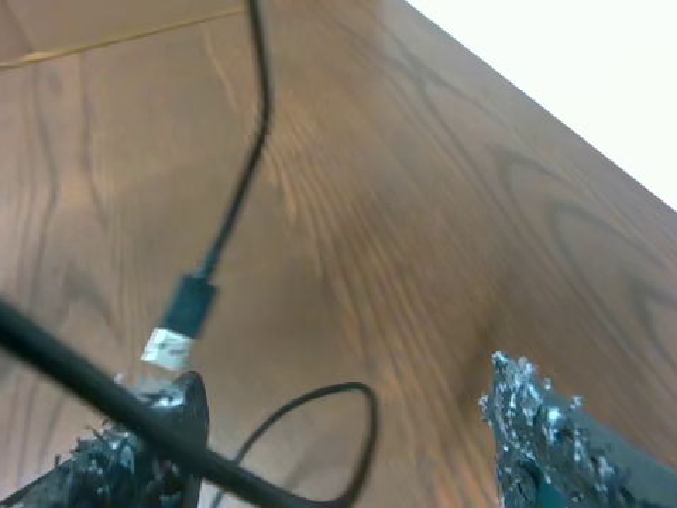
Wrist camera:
Q1. From the camera, how far is the point at (543, 218)?
A1. 45.1 centimetres

Q2. camera to the point at (394, 256) distance pls
A2. 43.3 centimetres

Q3. How far are the point at (368, 476) and the point at (278, 401) from each other?
A3. 8.6 centimetres

